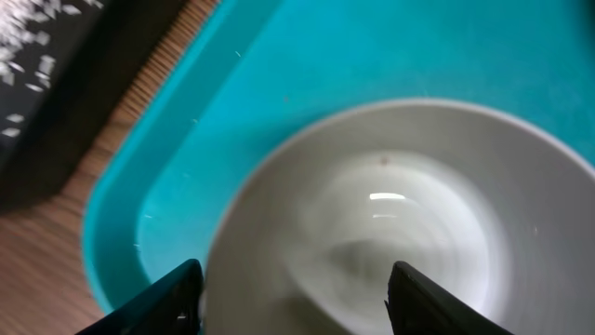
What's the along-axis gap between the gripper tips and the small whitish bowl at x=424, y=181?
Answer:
3.6 cm.
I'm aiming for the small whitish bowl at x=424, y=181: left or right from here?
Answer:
Right.
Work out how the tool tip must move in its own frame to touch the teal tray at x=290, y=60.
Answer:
0.2 cm left, 5.8 cm up, 7.1 cm forward.
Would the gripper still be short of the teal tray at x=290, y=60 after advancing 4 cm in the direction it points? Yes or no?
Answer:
Yes.
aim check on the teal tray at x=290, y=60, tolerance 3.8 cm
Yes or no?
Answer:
No.
